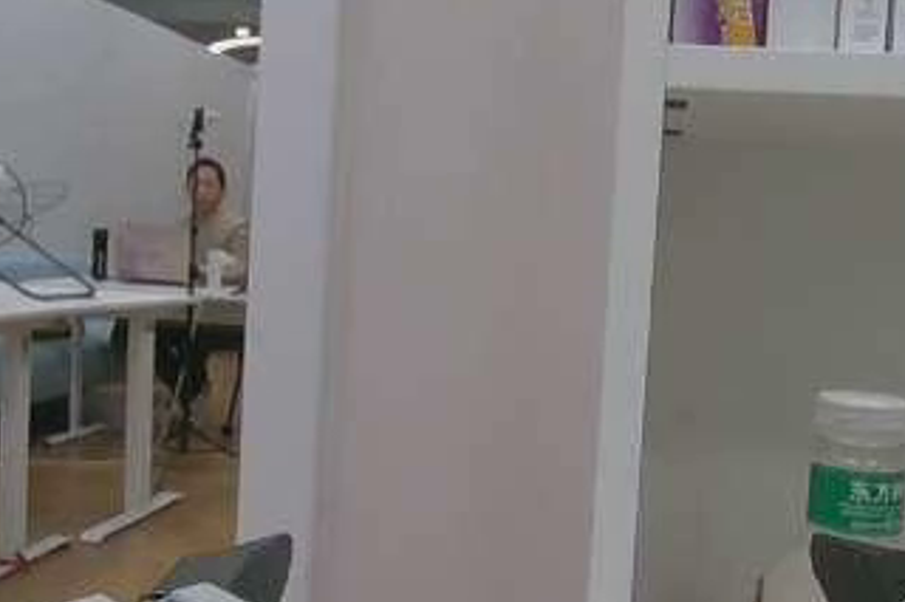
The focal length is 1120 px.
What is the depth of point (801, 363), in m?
0.684
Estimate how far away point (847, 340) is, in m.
0.679
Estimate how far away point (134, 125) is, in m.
6.328
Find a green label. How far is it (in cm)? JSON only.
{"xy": [847, 498], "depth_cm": 46.7}
